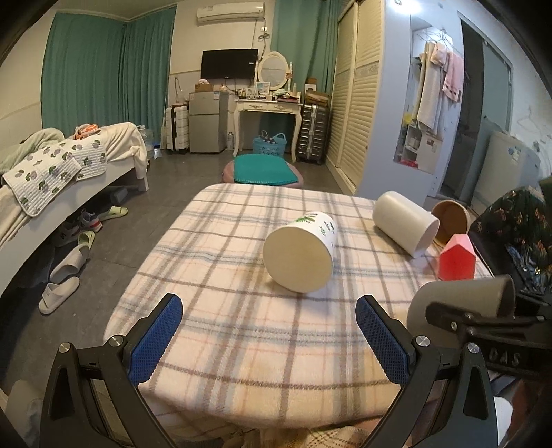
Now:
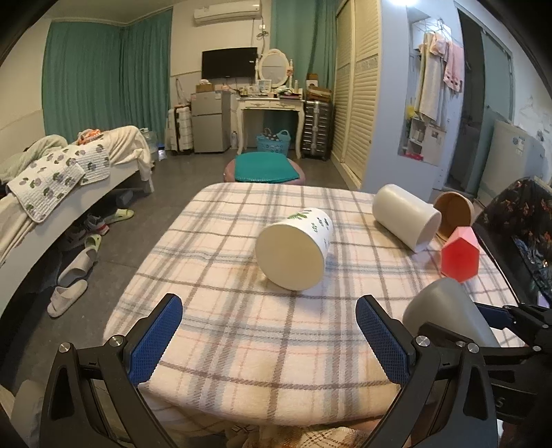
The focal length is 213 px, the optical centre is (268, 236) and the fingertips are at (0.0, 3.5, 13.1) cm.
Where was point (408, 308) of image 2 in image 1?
[408, 310]
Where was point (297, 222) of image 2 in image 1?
[306, 225]
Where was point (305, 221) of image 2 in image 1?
[313, 225]
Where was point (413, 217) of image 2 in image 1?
[413, 224]
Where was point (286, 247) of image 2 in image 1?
[295, 250]
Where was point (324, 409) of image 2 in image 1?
[334, 408]
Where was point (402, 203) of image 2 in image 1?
[402, 210]
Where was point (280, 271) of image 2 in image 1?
[288, 273]
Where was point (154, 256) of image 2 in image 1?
[156, 255]
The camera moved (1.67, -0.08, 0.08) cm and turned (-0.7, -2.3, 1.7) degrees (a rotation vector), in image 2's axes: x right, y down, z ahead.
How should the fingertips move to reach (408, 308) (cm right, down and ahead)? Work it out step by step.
In image 1: (408, 310)
Lens distortion: too large to triangulate
Estimated depth ≈ 15.1 cm
Right of the camera ≈ 12.5 cm
Down from the camera ≈ 6.4 cm
Offset = (right, down, depth) − fingertips = (12.5, 6.4, 15.1) − (0.0, 3.5, 13.1) = (12.5, 2.9, 2.0) cm
Between the fingers? no
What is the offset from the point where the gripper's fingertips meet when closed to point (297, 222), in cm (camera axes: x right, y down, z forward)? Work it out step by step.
In image 1: (306, 225)
Lens distortion: small
With the camera's turn undone = (306, 225) rotated by (0.7, 2.3, -1.7) degrees = (315, 221)
Disparity in x = 315 − 297 = 18 px
Pixels from centre = 315 − 268 = 47 px
Depth = (focal length × move right − pixels from centre × move ahead) ÷ disparity = (213 × 1.67 − 47 × 0.08) ÷ 18 = (355.71 − 3.76) ÷ 18 = 351.95 ÷ 18 = 19.6 cm
Right of the camera = (x − centre x) × depth ÷ focal length = (297 − 268) × 19.6 ÷ 213 = 2.7 cm
Down from the camera = (y − centre y) × depth ÷ focal length = (222 − 236) × 19.6 ÷ 213 = -1.3 cm
Offset = (right, down, depth) − fingertips = (2.7, -1.3, 19.6) − (0.0, 3.5, 13.1) = (2.7, -4.8, 6.5) cm
Between the fingers? no
